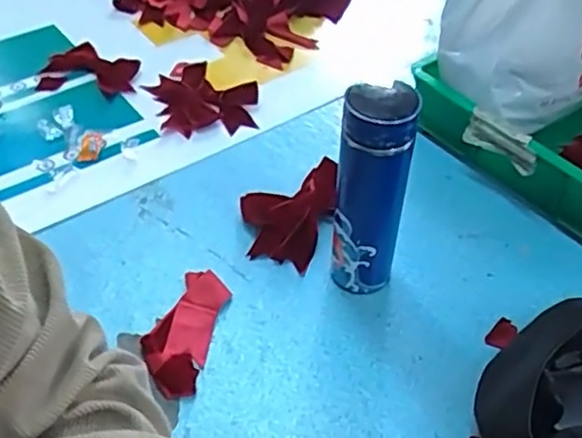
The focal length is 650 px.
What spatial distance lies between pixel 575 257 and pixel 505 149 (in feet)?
0.465

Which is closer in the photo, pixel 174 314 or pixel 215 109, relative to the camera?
pixel 174 314

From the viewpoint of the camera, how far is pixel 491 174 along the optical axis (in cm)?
76.4

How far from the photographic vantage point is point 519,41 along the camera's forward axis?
2.459 ft

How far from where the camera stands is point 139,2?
102.2 cm

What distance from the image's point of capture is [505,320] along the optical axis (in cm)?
63.1

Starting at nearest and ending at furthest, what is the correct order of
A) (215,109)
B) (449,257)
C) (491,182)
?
(449,257) < (491,182) < (215,109)

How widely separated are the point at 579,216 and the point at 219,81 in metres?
0.505

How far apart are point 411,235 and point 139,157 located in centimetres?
34.1

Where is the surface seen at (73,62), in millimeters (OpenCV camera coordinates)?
(-309, -222, 934)

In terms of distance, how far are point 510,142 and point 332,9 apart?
1.437ft

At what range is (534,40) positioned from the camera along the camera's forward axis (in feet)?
2.453

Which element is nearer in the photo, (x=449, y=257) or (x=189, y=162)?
(x=449, y=257)

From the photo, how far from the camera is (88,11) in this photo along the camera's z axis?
106.0cm

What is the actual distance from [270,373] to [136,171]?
32.2 cm

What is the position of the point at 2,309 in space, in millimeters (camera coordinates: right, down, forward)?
(-107, 34, 244)

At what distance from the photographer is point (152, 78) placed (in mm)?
918

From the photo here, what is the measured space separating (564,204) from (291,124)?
0.347 metres

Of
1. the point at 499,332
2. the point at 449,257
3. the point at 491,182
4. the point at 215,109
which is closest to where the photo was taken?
the point at 499,332

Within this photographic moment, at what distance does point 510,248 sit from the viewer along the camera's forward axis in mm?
706

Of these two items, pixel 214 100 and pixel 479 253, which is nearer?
pixel 479 253

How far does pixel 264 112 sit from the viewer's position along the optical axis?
863mm

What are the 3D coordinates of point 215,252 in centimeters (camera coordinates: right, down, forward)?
(-8.2, 3.6, 70.3)
